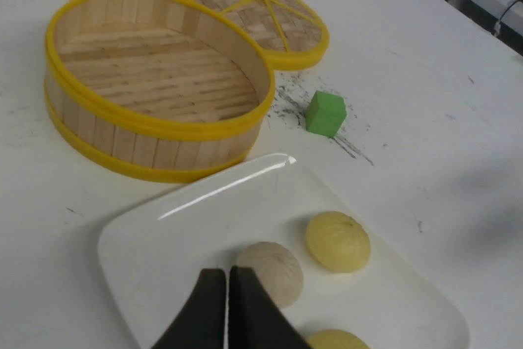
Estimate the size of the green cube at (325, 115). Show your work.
Actual span ≈ 4.7 cm
Endpoints: (320, 134), (331, 94)
Span in pixels = √((331 - 320)² + (134 - 94)²) = 41 px
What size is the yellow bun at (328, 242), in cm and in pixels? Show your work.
Actual span ≈ 5.0 cm
Endpoints: (306, 242), (369, 242)
Span in pixels = 369 - 306 = 63 px
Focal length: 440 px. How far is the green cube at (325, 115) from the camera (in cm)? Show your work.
Distance = focal length · actual span / span in pixels = 440 · 4.7 / 41 = 50.4 cm
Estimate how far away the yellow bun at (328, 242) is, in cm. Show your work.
Distance = focal length · actual span / span in pixels = 440 · 5.0 / 63 = 34.9 cm
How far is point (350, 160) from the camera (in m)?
0.498
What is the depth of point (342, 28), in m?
0.720
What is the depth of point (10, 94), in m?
0.427
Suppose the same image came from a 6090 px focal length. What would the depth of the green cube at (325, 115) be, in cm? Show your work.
Distance = focal length · actual span / span in pixels = 6090 · 4.7 / 41 = 698.1 cm
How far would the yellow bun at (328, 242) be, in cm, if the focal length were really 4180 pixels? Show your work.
Distance = focal length · actual span / span in pixels = 4180 · 5.0 / 63 = 331.7 cm
